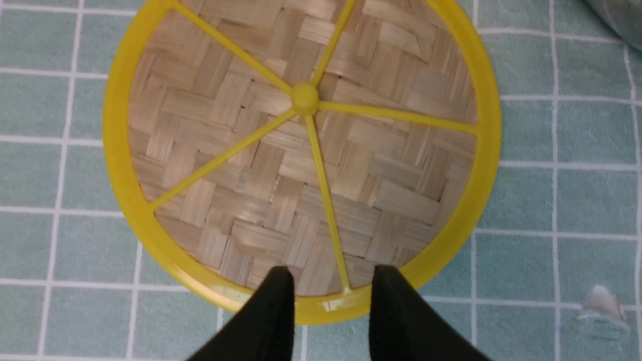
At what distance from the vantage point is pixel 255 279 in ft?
0.755

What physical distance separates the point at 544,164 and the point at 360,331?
141 millimetres

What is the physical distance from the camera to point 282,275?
0.107m

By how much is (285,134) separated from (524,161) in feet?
0.455

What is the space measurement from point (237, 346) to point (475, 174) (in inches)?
7.61

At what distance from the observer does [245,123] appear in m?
0.231

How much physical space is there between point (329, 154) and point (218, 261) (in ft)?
0.254

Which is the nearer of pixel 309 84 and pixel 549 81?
pixel 309 84

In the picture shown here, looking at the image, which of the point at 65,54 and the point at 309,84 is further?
the point at 65,54

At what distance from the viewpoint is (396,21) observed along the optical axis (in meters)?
0.250

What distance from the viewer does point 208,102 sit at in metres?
0.236

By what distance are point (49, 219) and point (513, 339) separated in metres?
0.260

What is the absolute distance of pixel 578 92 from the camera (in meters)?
0.267

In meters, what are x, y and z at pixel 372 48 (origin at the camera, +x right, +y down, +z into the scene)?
(0.027, -0.070, 0.242)

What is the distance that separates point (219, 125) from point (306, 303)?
0.100 m

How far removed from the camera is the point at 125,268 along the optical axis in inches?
9.70

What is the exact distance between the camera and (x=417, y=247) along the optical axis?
0.235 metres

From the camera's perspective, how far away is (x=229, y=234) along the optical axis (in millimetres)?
230

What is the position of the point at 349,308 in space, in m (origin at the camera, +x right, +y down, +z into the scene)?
(0.014, 0.065, 0.230)

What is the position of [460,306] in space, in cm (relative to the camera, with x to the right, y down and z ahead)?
(7.7, 6.9, 25.0)
